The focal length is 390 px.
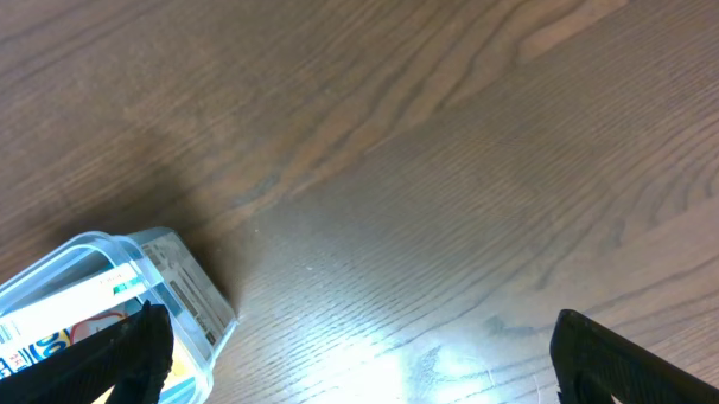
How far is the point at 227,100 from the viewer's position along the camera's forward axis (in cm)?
31.9

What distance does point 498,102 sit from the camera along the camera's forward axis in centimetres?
31.8

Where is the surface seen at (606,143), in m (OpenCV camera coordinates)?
(0.209, -0.049, 0.321)

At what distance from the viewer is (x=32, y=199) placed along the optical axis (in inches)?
13.03

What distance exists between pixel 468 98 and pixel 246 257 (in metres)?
0.232

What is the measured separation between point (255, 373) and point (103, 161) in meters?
0.228

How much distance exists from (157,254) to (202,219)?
5.4 cm

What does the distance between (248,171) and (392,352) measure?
0.203 m

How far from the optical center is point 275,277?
13.28 inches

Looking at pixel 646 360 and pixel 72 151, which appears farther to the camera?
pixel 72 151

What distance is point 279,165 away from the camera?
32.5cm

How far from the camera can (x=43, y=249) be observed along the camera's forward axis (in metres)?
0.336

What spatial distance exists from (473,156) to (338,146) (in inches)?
4.49

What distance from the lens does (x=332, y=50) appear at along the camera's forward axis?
0.314 m

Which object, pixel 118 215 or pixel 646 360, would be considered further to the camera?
pixel 118 215

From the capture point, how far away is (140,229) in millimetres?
333

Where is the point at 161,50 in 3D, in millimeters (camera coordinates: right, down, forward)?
(-163, -126, 315)

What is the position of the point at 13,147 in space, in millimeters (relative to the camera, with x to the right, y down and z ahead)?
(-295, -47, 326)

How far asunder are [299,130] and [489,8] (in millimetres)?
184

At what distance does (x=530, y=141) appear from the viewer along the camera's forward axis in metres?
0.321
